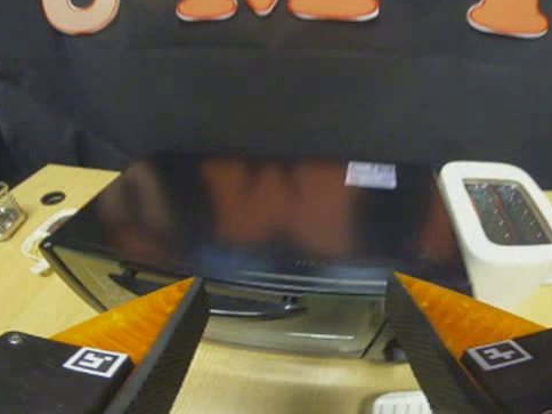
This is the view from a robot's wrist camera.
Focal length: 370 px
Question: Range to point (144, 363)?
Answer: About 9.0 cm

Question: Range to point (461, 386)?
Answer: About 7.5 cm

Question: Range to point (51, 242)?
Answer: About 33.4 cm

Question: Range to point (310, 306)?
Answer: About 29.8 cm

